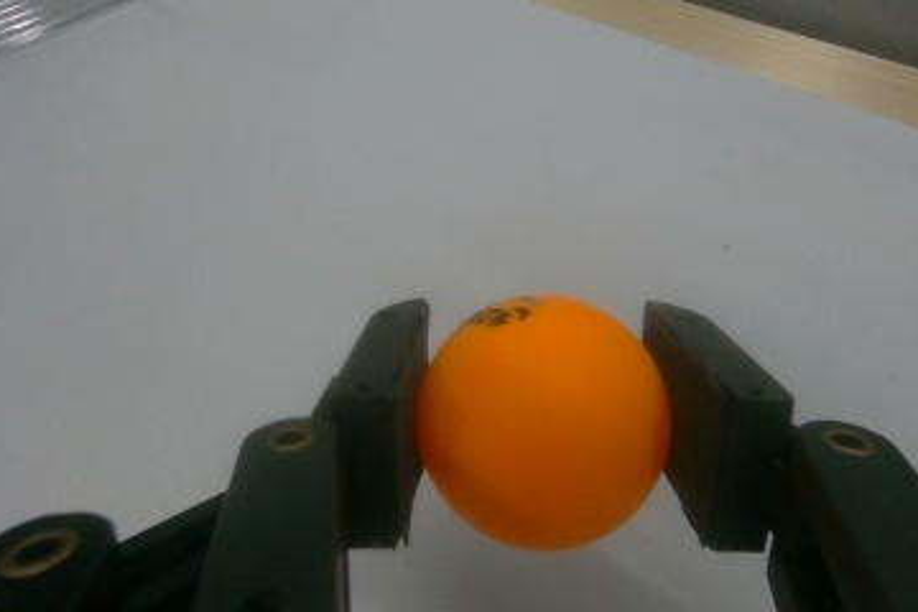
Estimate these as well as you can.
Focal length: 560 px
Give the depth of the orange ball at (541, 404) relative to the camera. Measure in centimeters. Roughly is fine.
~7 cm
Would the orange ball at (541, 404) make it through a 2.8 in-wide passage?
yes
